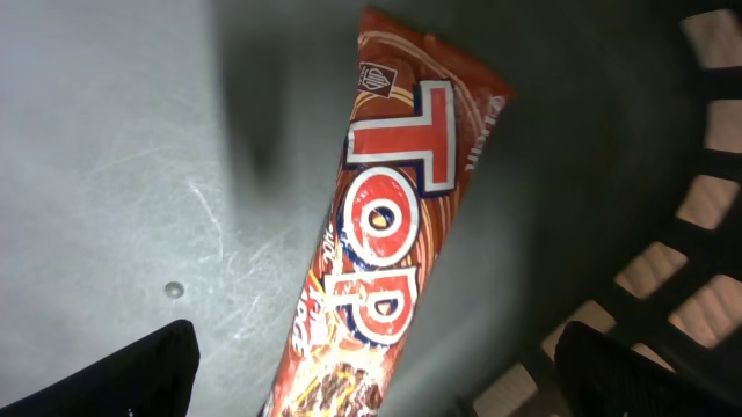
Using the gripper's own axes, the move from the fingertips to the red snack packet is one inch to the right, two inches up and two inches forward.
